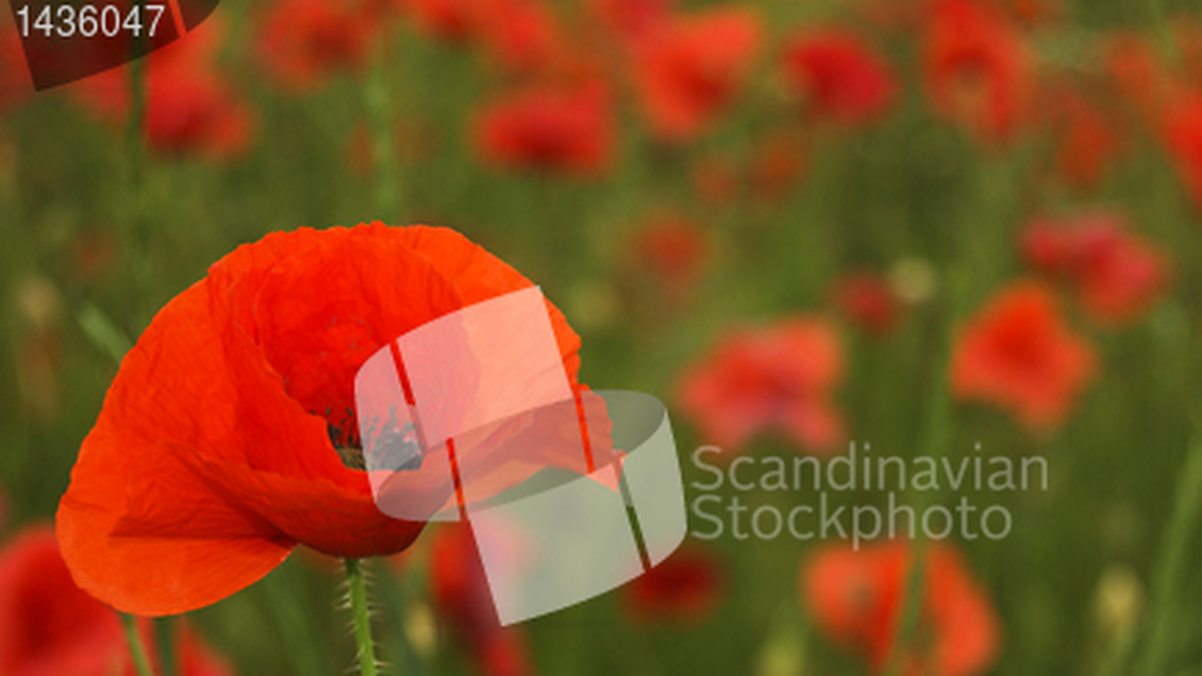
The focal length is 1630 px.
distance from camera to the red poppy flower near (258, 414): 22.7 cm
the red poppy flower near (258, 414) ↔ the thin green stalk near (1156, 652) distance: 24.3 cm
sensor-to-thin green stalk near (1156, 652) distance: 39.2 cm
camera range to point (414, 419): 24.1 cm
point (156, 464)–point (414, 419) distance: 3.7 cm
depth to point (167, 566): 23.4 cm
distance camera to point (156, 464): 22.7 cm
